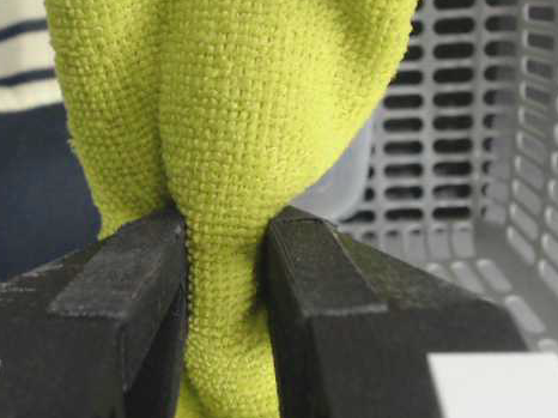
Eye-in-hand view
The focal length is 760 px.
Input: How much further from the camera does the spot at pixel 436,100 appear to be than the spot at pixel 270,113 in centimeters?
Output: 34.4
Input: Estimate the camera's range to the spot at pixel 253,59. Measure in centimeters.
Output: 12.9
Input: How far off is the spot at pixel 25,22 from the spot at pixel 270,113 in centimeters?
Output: 21.6
